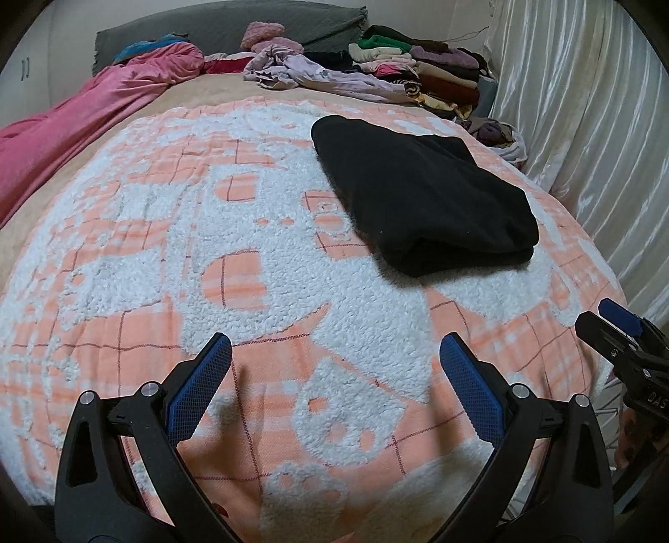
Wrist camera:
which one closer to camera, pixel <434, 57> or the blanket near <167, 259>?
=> blanket near <167, 259>
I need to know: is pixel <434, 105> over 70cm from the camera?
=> yes
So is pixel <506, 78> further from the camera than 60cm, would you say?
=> yes
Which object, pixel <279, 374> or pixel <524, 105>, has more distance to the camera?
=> pixel <524, 105>
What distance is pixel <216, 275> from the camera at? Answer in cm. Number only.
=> 16.6
